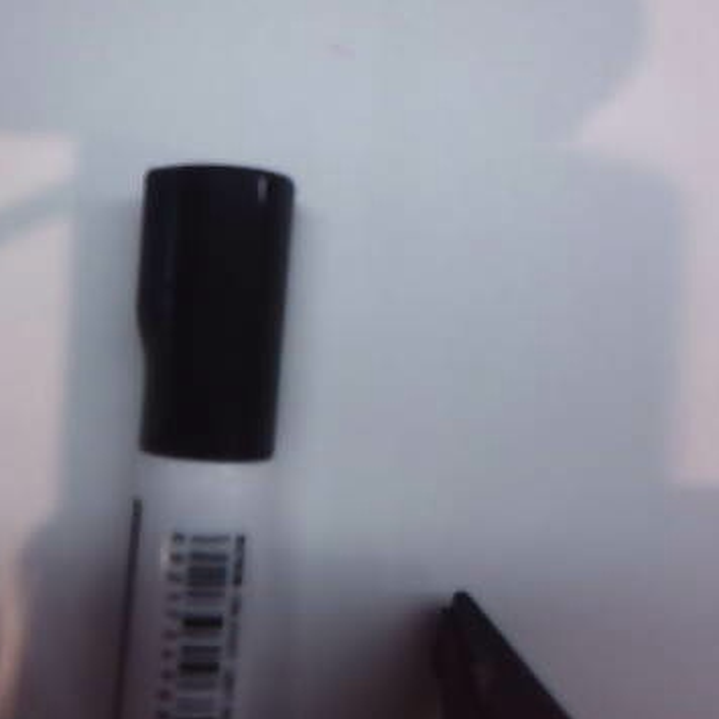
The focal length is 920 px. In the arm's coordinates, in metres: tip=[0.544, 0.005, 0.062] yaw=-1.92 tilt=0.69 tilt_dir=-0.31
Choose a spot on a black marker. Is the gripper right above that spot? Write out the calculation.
Black marker: at (210, 458)
Where the gripper would land: (199, 628)
Gap right in the picture ≈ 0.001 m
Gap up in the picture ≈ 0.017 m
Picture right, in the arm's axes = (cos(yaw), sin(yaw)) = (cos(-1.92), sin(-1.92)) = (-0.342, -0.940)
Picture up, in the arm's axes = (-sin(yaw), cos(yaw)) = (0.940, -0.342)
Move = gap right × picture right + gap up × picture up = 0.001 × (-0.342, -0.940) + 0.017 × (0.940, -0.342) = (0.016, -0.007) m
Goal = tip + move = (0.544, 0.005) + (0.016, -0.007) = (0.560, -0.002) m
Distance to move = √(0.016² + (-0.007)²) = 0.017 m
Lined up (within 0.02 m)? 0.017 < 0.02, so yes
